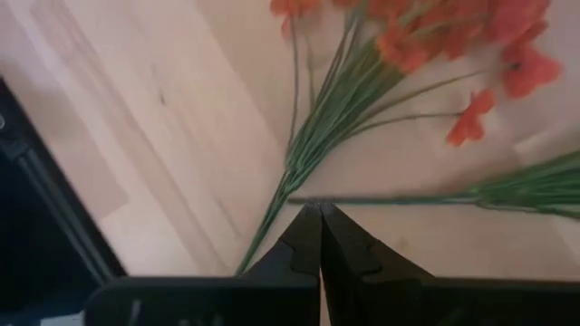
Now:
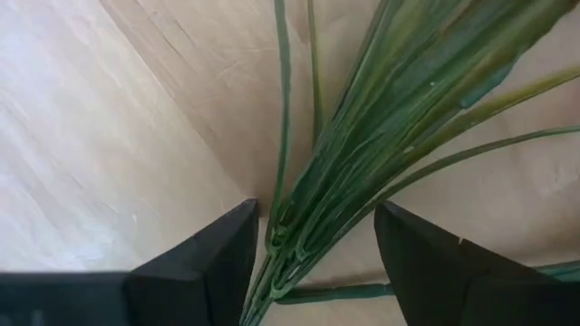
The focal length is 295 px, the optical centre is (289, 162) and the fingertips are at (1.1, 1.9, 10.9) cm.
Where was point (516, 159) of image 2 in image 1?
[416, 127]
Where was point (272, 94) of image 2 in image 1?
[289, 93]
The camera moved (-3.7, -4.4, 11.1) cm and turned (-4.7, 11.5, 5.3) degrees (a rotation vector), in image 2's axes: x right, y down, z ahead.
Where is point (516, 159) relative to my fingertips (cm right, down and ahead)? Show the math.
In image 1: (416, 127)
Lens distortion: small
Without the rotation = (416, 127) rotated by (4.7, -11.5, -5.3) degrees = (347, 97)
Shift in x = 347 - 516 = -169 px
Pixels from centre = 347 - 289 = 58 px
Depth = (focal length * move right - pixels from centre * move ahead) / shift = (295 * (-3.7) - 58 * 11.1) / (-169) = (-1091.5 - 643.8) / (-169) = -1735.3 / (-169) = 10.3 cm
Right of the camera: about 8.1 cm
Down from the camera: about -0.1 cm
From the fingertips = (right, down, depth) - fingertips = (8.1, -0.1, 10.3) - (1.1, 1.9, 10.9) = (7.0, -2.0, -0.6) cm
Between the fingers? no
